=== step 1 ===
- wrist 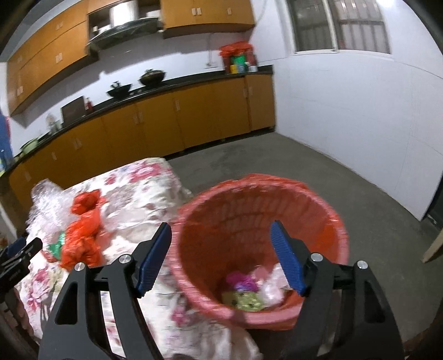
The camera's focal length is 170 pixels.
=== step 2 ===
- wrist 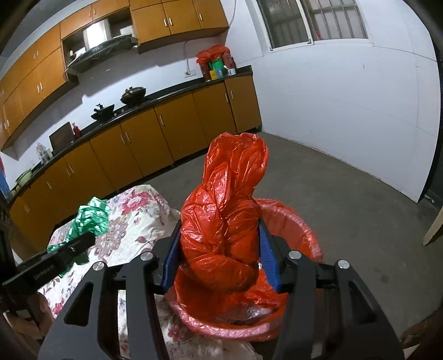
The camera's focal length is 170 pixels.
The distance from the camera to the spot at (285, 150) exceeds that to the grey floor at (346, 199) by 27.2 inches.
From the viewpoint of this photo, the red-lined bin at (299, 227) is 11.2 inches away.
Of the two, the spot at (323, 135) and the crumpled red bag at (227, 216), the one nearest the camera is the crumpled red bag at (227, 216).
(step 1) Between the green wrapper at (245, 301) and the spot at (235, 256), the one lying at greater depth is the spot at (235, 256).
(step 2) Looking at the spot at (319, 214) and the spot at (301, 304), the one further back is the spot at (319, 214).
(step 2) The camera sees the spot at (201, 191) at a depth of 4.5 inches.
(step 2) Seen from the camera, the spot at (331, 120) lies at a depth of 43.7 inches.
